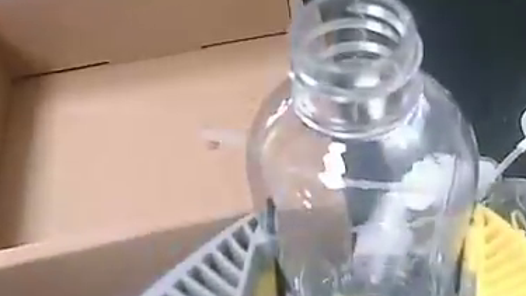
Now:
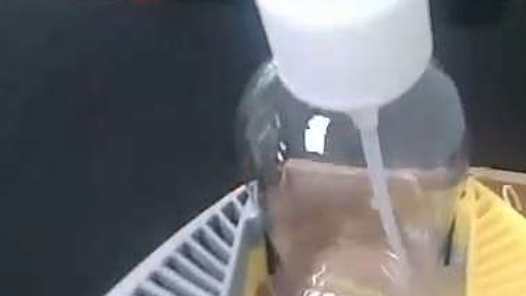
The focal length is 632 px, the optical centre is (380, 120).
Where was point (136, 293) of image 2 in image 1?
on the gripper
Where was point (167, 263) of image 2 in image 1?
on the gripper
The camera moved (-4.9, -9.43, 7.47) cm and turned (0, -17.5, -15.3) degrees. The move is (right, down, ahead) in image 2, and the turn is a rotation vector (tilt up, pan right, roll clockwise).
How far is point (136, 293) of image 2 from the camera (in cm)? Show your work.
Same point in image 1: it moves with the camera, so can't triangulate
Depth ~ 9.8 cm
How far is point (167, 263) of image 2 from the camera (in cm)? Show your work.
Same point in image 1: it moves with the camera, so can't triangulate
Depth ~ 10.5 cm
